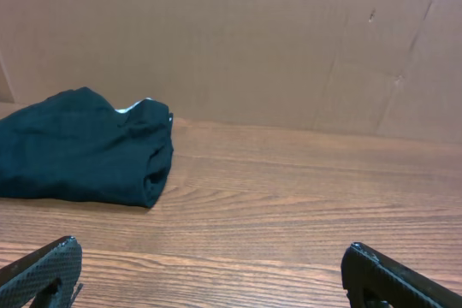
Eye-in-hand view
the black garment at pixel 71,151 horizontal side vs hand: left
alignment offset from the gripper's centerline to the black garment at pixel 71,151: left 20.1 centimeters and down 9.4 centimeters
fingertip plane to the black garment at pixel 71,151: 28.0 centimeters
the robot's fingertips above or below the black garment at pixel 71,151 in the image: below
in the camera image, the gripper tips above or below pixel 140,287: above
